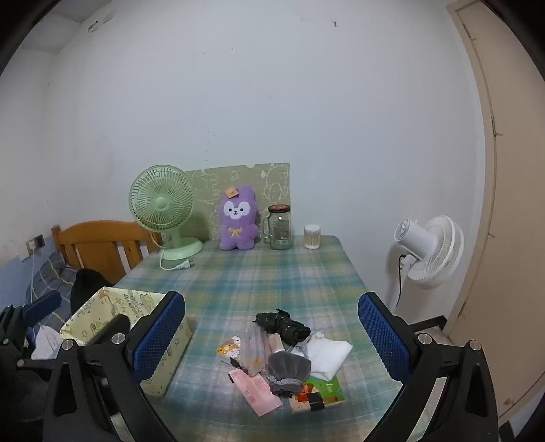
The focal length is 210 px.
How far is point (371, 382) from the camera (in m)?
0.23
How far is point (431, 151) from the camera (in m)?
0.65
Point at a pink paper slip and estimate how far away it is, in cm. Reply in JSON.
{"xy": [254, 389], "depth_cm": 23.3}
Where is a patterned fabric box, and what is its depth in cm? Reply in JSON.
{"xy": [106, 303], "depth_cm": 31.7}
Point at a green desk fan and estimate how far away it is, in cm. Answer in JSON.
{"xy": [161, 195], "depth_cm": 55.2}
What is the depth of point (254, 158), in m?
0.71
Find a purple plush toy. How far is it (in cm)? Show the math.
Position in the image: (239, 231)
Opposite edges: (219, 218), (255, 217)
Size in the image = sqrt((255 - 219)**2 + (218 - 217)**2) = 36 px
True size ~ 12.5 cm
Distance = focal length * true size / size in the image = 210 * 12.5 / 36 = 72.9 cm
